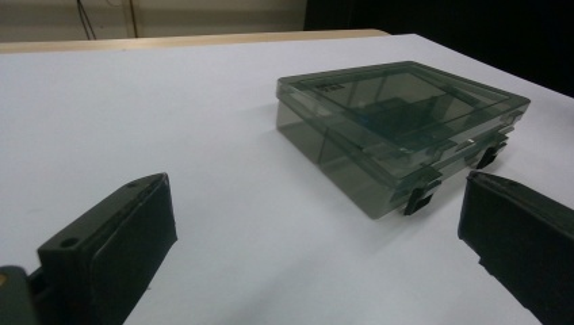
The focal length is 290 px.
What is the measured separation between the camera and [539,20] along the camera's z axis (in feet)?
2.691

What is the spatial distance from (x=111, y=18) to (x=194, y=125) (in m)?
1.354

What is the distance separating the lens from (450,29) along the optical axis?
1.038 m

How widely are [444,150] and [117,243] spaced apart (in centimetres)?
20.0

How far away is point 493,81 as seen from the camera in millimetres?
482

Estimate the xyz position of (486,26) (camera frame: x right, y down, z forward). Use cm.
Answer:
(64.0, -43.7, 93.4)

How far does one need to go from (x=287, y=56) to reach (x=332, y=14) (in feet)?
3.794

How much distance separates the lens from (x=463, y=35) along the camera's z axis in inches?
39.45

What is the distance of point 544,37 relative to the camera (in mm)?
818

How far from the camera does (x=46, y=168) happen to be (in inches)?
7.69

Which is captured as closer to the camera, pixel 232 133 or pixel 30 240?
pixel 30 240

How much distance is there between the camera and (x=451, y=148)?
204 millimetres

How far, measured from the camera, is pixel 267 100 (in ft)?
1.030

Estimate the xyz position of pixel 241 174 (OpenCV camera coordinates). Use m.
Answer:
(-0.034, 0.008, 0.221)

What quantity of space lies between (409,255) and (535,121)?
338mm

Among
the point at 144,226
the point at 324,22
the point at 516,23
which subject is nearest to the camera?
the point at 144,226

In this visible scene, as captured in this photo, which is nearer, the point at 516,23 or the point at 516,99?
the point at 516,99

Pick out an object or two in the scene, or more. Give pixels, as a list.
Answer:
- box (398, 127)
